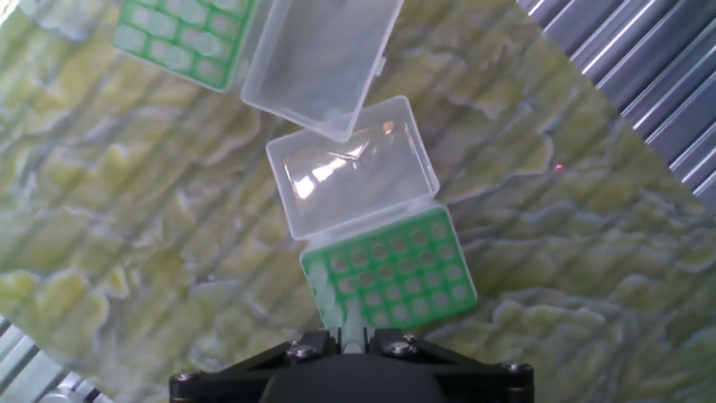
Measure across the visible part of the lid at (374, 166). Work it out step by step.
True size ~ 15.3 cm
Endpoints: (282, 198), (424, 149)
Size in pixels = sqrt((424 - 282)**2 + (198 - 149)**2) = 150 px
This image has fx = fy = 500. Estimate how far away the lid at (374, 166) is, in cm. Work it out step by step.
Distance = focal length * true size / size in pixels = 500 * 15.3 / 150 = 51.0 cm
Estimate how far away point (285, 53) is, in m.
0.49
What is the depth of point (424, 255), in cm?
39.2
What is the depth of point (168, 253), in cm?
53.2
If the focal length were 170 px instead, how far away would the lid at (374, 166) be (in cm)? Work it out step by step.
Distance = focal length * true size / size in pixels = 170 * 15.3 / 150 = 17.3 cm
